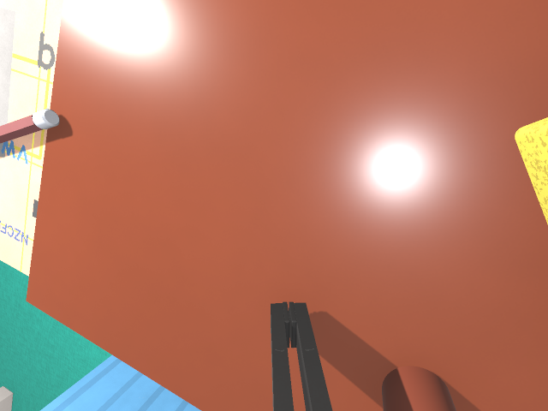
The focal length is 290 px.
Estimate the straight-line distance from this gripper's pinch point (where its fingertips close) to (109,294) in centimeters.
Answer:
12.0

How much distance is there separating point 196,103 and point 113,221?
88 mm

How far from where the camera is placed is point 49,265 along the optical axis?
0.194 metres

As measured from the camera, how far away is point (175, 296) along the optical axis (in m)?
0.166

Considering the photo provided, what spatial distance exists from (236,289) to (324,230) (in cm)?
5.8

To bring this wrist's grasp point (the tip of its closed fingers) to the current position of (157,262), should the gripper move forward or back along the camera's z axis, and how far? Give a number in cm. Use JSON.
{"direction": "forward", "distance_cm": 2.8}

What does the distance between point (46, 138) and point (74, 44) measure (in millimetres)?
59

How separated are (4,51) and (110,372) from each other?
21.80 inches

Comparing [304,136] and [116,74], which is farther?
[116,74]

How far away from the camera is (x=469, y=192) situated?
115 millimetres

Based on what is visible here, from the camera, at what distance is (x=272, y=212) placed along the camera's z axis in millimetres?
141

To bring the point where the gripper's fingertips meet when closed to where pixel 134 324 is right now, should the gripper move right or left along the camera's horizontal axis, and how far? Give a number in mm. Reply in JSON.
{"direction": "left", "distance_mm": 94}

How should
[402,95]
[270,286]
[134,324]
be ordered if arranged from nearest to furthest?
1. [402,95]
2. [270,286]
3. [134,324]

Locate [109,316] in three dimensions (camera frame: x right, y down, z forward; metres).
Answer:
(-0.106, 0.071, 0.185)

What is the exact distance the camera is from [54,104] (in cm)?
17.2

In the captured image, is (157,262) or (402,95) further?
(157,262)

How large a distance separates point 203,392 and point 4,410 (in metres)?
2.633

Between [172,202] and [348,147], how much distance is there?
0.317 feet

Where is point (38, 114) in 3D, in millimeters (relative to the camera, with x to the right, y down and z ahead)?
(-134, -52, 163)

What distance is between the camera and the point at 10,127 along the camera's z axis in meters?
0.172

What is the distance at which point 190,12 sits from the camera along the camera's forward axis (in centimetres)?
13.8

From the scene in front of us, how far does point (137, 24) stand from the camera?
0.147 m

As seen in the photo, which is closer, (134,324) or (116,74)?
(116,74)

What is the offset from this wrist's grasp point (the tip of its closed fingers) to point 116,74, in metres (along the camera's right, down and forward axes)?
(-0.093, -0.124, 0.018)

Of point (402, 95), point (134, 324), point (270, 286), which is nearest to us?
point (402, 95)

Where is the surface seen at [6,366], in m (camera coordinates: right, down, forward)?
(-1.697, 1.018, 1.818)

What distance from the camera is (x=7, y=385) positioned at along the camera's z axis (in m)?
1.847
